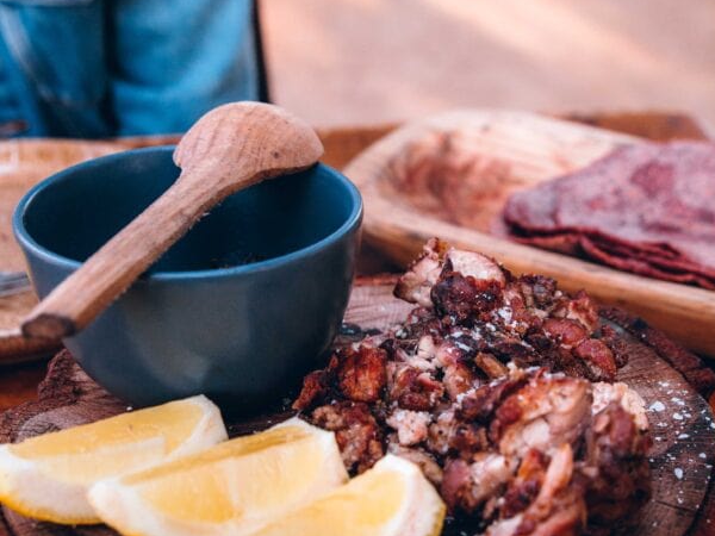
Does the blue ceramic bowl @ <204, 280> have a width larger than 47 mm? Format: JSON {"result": true}
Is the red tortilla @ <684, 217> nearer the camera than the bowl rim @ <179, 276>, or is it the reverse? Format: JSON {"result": "bowl rim"}
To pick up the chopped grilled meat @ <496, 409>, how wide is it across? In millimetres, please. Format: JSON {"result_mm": 97}
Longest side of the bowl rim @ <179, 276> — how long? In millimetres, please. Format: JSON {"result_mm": 109}
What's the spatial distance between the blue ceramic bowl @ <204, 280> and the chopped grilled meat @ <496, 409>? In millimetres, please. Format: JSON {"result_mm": 100}
